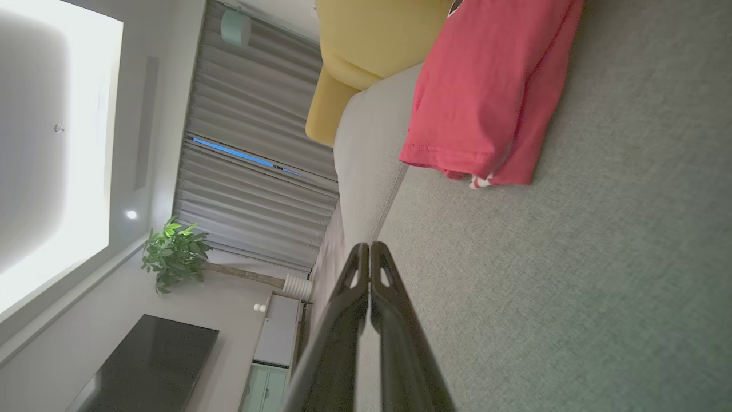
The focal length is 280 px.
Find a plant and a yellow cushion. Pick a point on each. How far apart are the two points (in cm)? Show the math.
Plant: pixel (174, 256), depth ≈ 305.1 cm
Yellow cushion: pixel (334, 93), depth ≈ 253.7 cm
Gap in the image plane ≈ 237.7 cm
Depth gap = 305.1 - 253.7 = 51.4 cm
Total distance = √(gap in the image plane² + depth gap²) = √(237.7² + 51.4²) = 243.2 cm
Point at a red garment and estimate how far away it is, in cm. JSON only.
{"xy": [494, 69], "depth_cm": 17.9}
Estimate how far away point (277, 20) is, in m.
2.774
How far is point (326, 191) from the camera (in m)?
3.889
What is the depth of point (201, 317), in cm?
292.3
